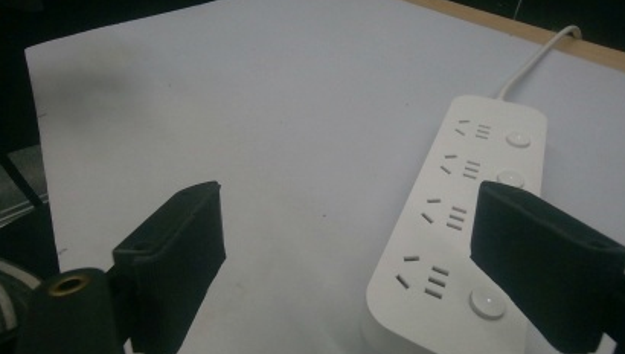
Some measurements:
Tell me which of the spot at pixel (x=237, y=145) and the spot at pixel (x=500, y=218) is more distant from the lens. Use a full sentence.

Of the spot at pixel (x=237, y=145) and the spot at pixel (x=500, y=218), the one sitting further away is the spot at pixel (x=237, y=145).

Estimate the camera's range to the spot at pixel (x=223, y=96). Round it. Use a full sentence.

The camera is separated from the spot at pixel (x=223, y=96) by 0.34 m.

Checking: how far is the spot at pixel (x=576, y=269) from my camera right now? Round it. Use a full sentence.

The spot at pixel (x=576, y=269) sits 0.06 m from the camera.

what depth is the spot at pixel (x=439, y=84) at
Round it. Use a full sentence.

The spot at pixel (x=439, y=84) sits 0.33 m from the camera.

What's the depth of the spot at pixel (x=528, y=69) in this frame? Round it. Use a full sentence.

The spot at pixel (x=528, y=69) is at a depth of 0.34 m.

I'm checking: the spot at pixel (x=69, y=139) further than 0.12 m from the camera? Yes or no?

Yes.

